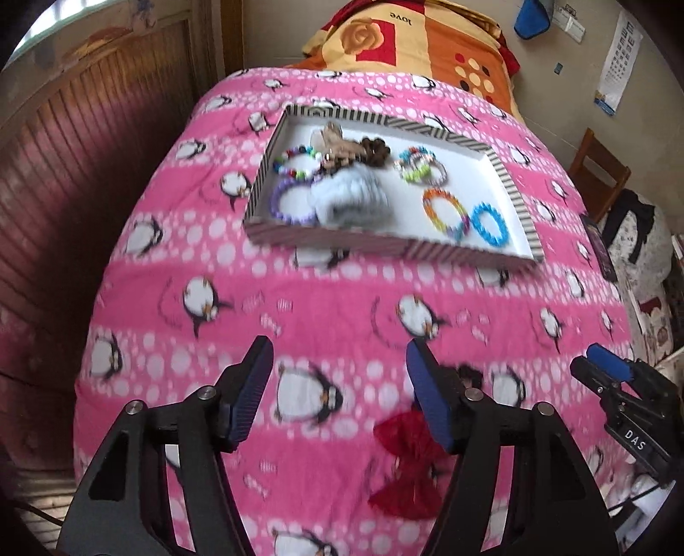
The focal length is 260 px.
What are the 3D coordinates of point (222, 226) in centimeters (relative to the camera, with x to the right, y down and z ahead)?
(-11.6, -5.4, 24.3)

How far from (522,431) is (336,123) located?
1.303 feet

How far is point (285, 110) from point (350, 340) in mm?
308

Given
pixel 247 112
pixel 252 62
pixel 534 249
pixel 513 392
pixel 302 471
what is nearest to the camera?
pixel 302 471

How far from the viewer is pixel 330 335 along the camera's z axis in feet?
0.69

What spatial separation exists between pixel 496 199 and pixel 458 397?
354mm

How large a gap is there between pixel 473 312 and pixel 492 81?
62.3cm

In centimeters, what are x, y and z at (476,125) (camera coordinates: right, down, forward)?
(27.1, -30.4, 40.3)

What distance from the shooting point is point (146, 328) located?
185 millimetres

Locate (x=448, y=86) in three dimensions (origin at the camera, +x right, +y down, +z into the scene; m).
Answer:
(0.232, -0.407, 0.409)

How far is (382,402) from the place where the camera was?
18.9 cm

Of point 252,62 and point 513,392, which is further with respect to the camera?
point 252,62

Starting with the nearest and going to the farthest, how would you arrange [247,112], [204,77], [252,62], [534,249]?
[534,249] < [247,112] < [204,77] < [252,62]

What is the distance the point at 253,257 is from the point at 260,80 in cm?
39.4

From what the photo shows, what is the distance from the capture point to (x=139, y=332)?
0.597 ft

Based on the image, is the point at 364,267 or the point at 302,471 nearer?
the point at 302,471

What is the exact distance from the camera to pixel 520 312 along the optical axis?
24.4cm

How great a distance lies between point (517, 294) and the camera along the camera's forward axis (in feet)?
0.83

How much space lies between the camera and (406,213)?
28.1 centimetres

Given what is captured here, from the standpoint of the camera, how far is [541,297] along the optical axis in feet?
0.85

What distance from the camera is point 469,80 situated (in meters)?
0.43

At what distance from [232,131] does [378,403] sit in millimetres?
373

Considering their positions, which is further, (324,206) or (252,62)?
(252,62)
